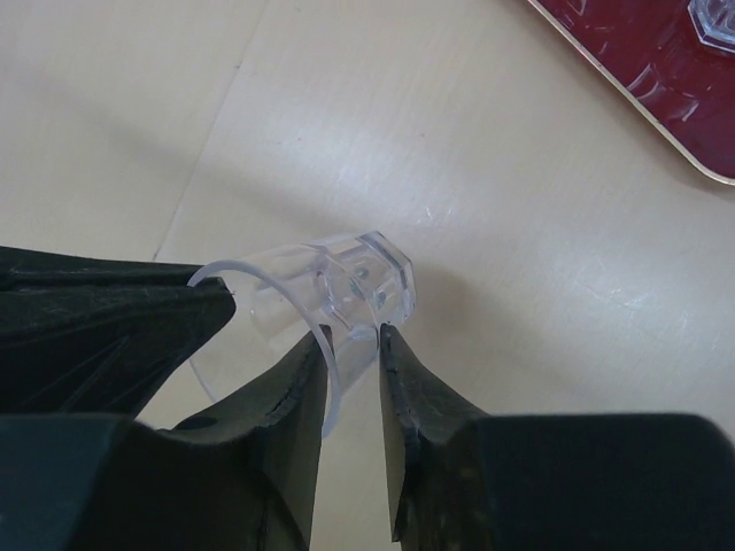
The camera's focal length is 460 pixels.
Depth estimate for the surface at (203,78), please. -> 0.30m, roughly.
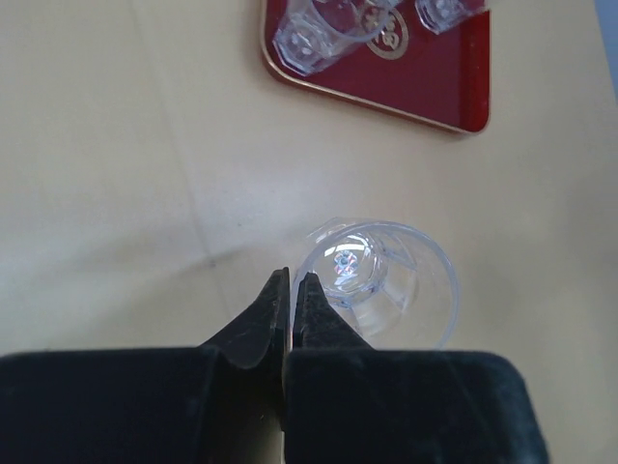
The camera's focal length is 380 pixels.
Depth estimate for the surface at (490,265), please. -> 0.39m, roughly.
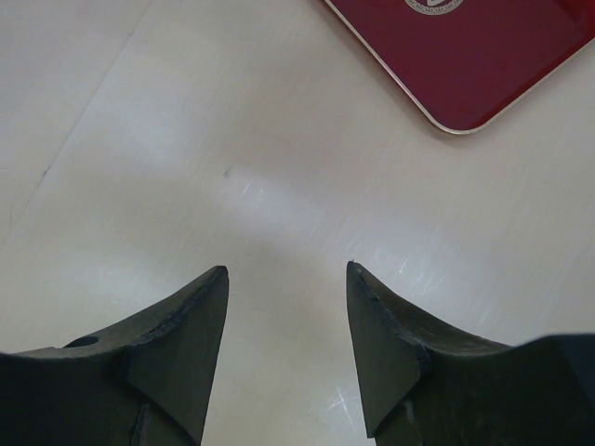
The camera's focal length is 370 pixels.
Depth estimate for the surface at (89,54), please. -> 0.32m, roughly.
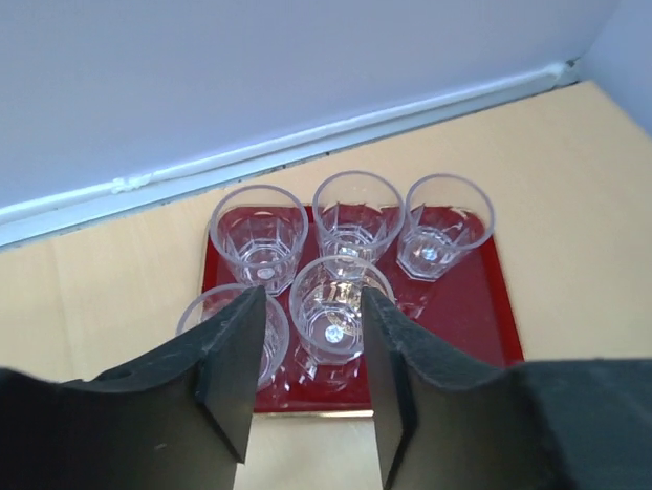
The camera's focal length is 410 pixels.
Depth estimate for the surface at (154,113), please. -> 0.33m, roughly.
